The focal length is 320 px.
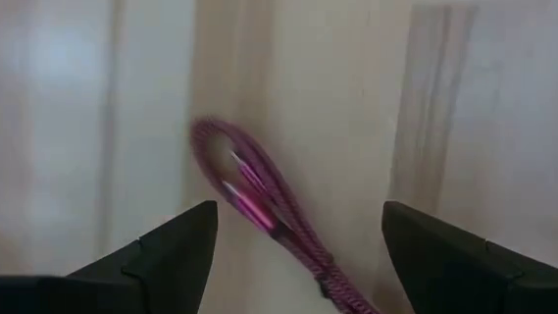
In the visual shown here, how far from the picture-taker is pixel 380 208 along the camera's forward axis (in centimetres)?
13.0

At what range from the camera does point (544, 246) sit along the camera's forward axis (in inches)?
4.71

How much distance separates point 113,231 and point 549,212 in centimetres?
18.7

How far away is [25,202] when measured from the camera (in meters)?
0.165

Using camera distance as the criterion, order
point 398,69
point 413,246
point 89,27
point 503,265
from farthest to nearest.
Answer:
point 89,27
point 398,69
point 413,246
point 503,265

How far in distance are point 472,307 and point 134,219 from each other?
14.0cm

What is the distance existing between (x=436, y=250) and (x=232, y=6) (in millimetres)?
119

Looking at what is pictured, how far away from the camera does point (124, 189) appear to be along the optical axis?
0.500 ft

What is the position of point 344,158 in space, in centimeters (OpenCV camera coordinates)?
(2.7, 0.1, 13.1)

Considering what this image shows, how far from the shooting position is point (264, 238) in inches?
5.53

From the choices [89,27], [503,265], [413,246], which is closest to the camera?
[503,265]

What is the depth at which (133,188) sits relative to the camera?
0.496ft

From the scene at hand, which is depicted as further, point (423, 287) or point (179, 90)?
point (179, 90)

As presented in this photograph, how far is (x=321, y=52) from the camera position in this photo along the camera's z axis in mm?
129

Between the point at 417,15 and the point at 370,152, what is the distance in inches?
2.17

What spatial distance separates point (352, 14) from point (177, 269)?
111 mm

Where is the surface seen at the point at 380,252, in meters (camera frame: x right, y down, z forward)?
(0.042, 0.039, 0.131)

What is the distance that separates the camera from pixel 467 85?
0.395 feet

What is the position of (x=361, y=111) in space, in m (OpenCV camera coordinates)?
(0.033, -0.018, 0.128)

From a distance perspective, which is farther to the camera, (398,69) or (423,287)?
(398,69)

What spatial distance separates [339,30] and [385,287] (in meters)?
0.106

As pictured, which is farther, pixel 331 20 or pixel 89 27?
pixel 89 27

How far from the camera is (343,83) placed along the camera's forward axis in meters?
0.129
